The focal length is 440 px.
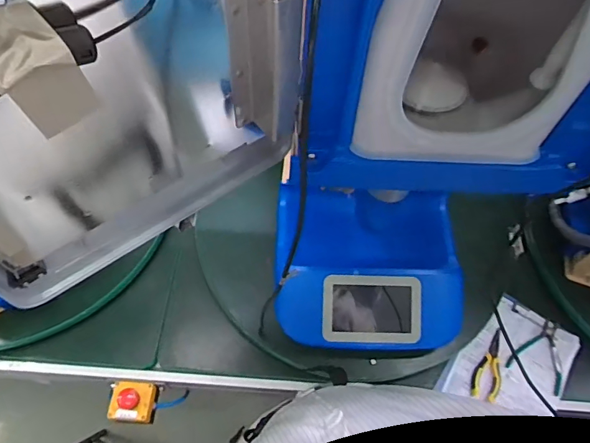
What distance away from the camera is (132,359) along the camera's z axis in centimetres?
95.2

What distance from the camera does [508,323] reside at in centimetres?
97.2

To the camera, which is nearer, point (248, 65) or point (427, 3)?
point (427, 3)

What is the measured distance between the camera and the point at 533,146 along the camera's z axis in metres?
0.489

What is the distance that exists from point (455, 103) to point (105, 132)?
54.0 centimetres

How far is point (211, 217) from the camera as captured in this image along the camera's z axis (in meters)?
1.013

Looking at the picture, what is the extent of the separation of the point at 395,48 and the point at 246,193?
663 mm

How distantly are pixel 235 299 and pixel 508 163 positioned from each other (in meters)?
0.593

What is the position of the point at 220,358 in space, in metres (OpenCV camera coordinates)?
(-0.155, 0.284, 0.916)

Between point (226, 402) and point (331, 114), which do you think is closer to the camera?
point (331, 114)

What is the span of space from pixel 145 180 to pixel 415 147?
20.39 inches

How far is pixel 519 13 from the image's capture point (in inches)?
19.60

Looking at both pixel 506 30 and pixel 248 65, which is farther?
pixel 506 30

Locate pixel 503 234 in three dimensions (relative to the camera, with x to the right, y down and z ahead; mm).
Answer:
(511, 31, 1078)

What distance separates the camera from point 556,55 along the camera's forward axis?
0.412 metres

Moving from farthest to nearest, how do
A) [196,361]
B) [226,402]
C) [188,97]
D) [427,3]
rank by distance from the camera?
[226,402] → [196,361] → [188,97] → [427,3]

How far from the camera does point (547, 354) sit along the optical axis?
94.4cm

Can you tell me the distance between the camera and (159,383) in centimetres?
87.5

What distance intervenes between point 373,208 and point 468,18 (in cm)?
37.6

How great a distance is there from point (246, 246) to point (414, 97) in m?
0.551

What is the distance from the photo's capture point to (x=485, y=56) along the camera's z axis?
57.6 cm

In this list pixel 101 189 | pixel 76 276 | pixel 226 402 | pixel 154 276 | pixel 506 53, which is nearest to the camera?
pixel 76 276

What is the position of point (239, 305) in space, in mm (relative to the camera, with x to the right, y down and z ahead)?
(-115, 174, 907)
